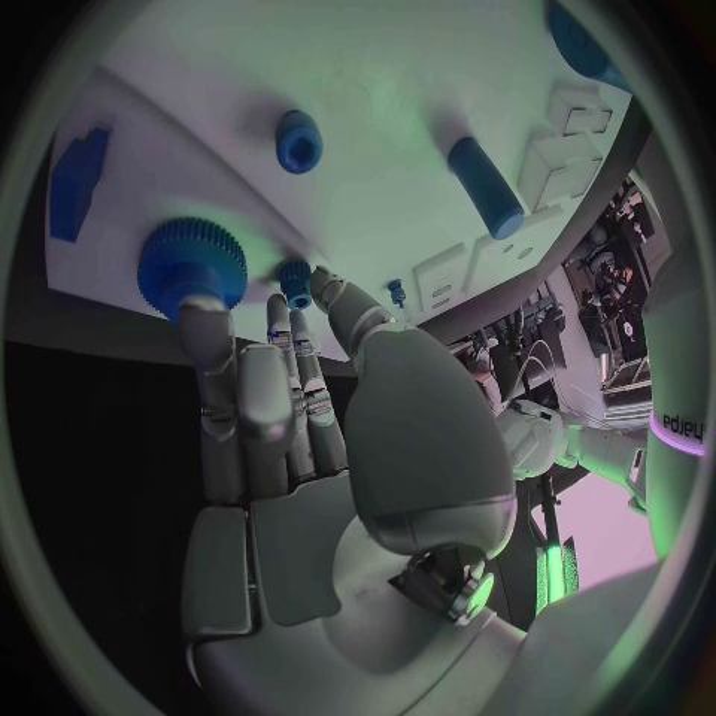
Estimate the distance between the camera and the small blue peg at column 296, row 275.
11.5 cm
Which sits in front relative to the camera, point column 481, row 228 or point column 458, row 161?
Point column 458, row 161
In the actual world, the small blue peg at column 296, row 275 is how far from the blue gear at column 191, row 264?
6.0 cm
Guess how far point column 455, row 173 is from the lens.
6.9 cm
